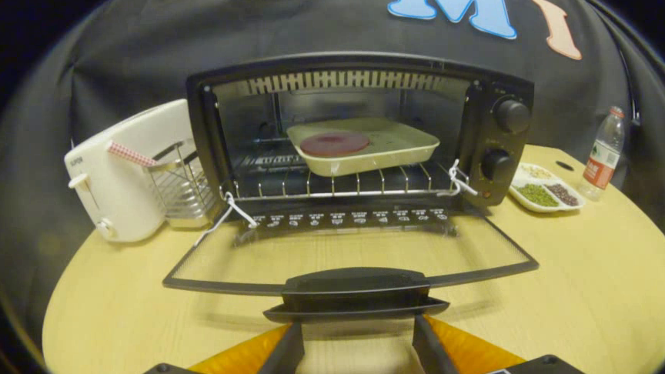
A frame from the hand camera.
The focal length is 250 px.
### Could you estimate how far the spot at pixel (343, 295) is from the camera?
A) 8.2 inches
B) 1.5 inches
C) 2.6 inches
D) 4.6 inches
D)

### How far is the spot at pixel (459, 178) from where the picture was taken?
A) 20.9 inches
B) 9.7 inches
B)

### Quick check: how far is the door handle located at (355, 292) from the spot at pixel (367, 56)?
A) 7.9 inches
B) 4.5 inches
A)

### Which one is more in the foreground, the spot at pixel (452, 148) or the door handle located at (355, 292)?
A) the door handle located at (355, 292)
B) the spot at pixel (452, 148)
A)

